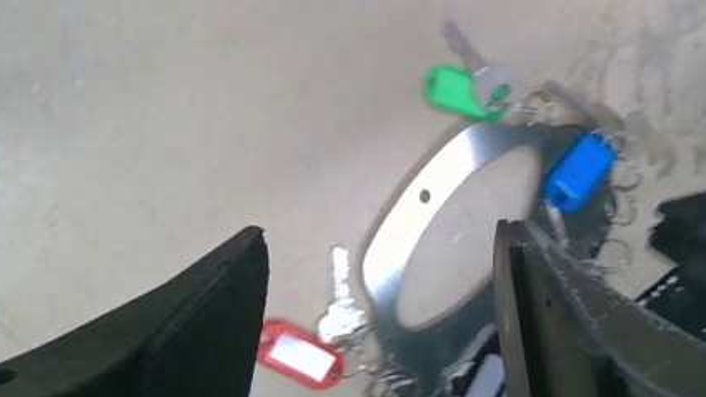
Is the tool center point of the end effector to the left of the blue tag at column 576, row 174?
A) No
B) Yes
B) Yes

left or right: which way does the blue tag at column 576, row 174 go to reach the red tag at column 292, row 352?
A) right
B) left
B) left

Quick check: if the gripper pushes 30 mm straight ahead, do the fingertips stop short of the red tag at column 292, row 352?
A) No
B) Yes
B) Yes

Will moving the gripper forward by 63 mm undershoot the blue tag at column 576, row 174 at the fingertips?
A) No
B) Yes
B) Yes

